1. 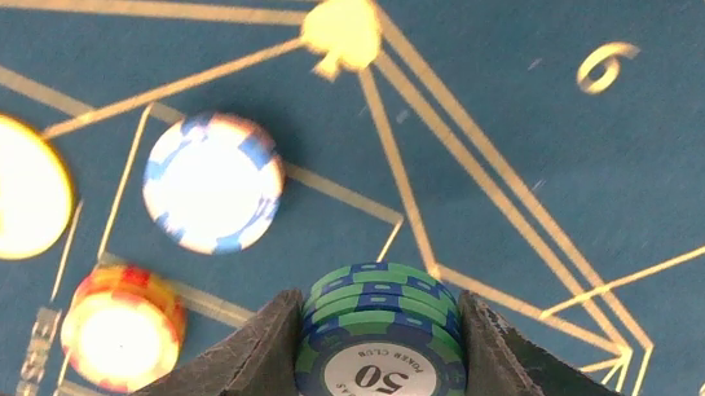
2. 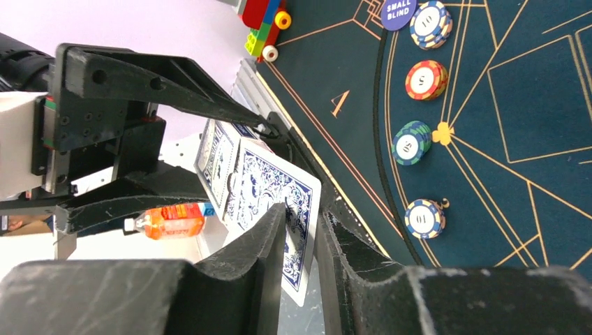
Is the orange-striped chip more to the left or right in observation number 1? left
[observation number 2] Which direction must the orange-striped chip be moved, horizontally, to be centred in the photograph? left
